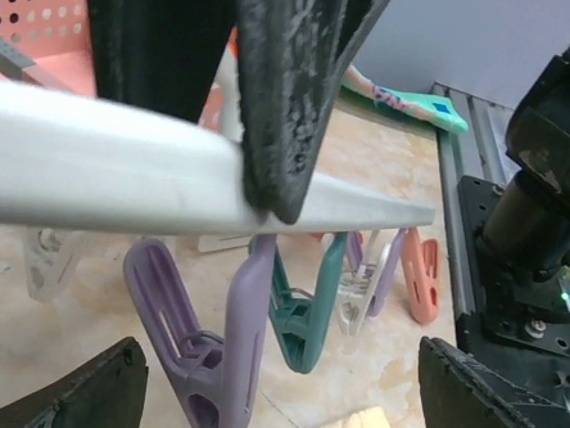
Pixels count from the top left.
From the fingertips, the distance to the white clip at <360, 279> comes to 0.206m.
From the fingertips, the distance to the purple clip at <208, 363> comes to 0.024m.
